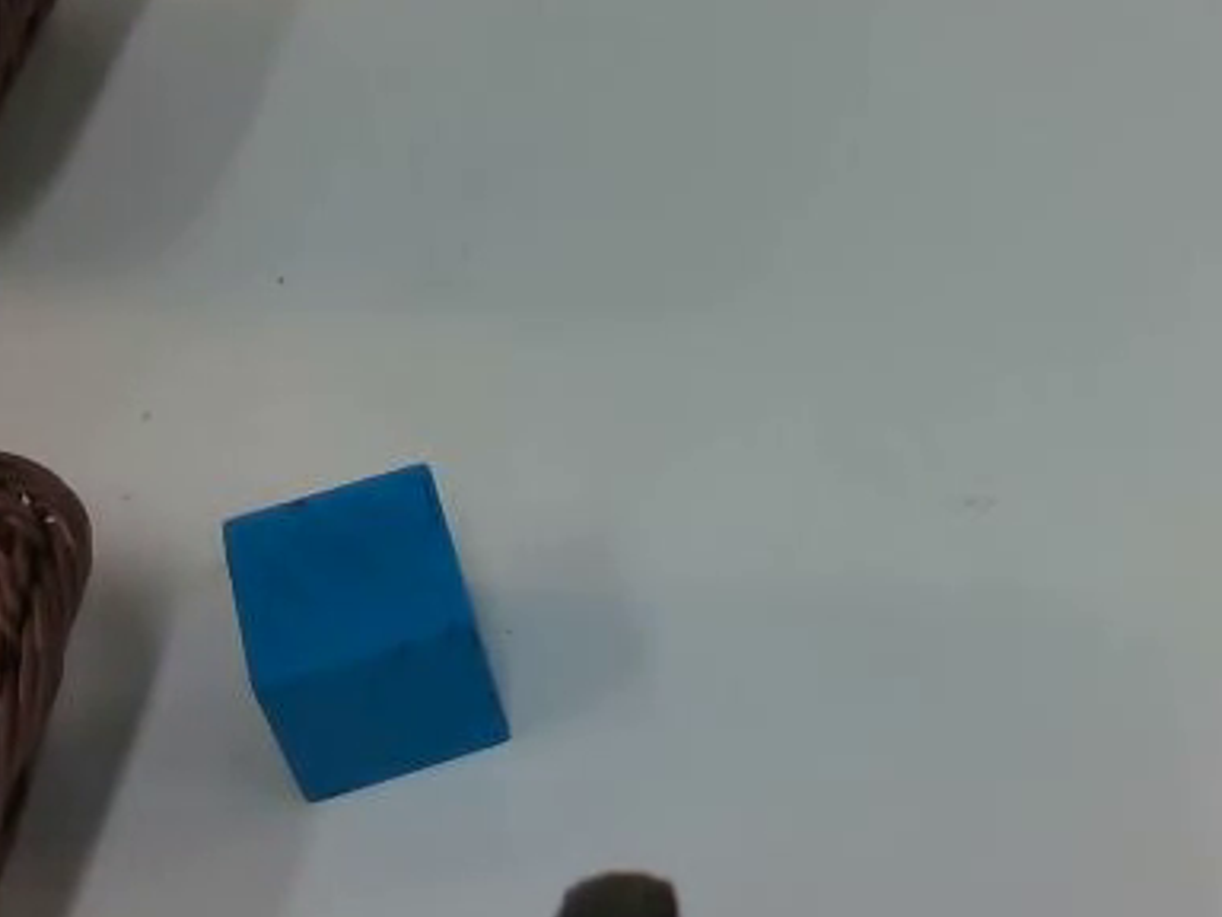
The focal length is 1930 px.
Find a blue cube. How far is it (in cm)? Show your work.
Location: (373, 686)
Edges: (318, 496), (399, 771)
Apparent size = √((399 - 318)² + (771 - 496)²) = 287 px
Real size ≈ 6.5 cm
Depth = focal length × real size / apparent size = 1930 × 6.5 / 287 = 43.7 cm
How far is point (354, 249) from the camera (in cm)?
56.5
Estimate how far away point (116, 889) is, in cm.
43.5
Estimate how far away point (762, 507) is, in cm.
49.2
